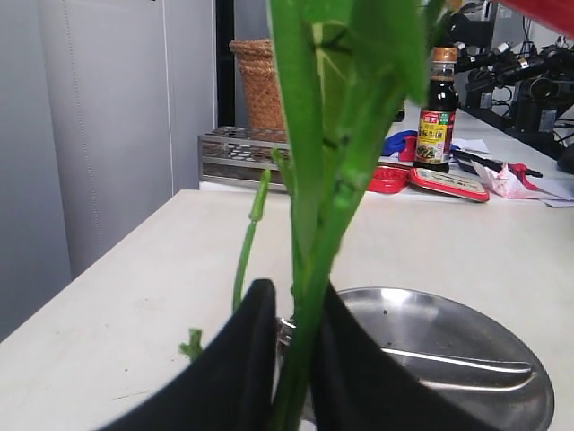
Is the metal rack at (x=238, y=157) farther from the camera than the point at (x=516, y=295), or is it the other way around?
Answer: the metal rack at (x=238, y=157)
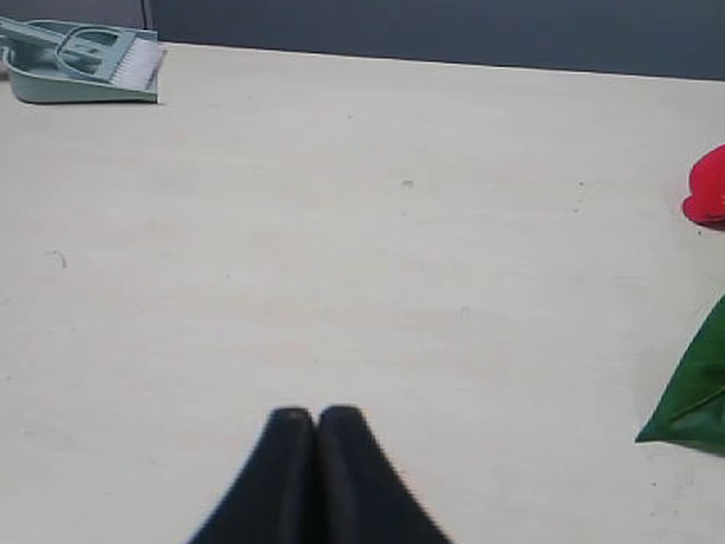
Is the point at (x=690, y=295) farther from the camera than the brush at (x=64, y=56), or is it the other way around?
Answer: the brush at (x=64, y=56)
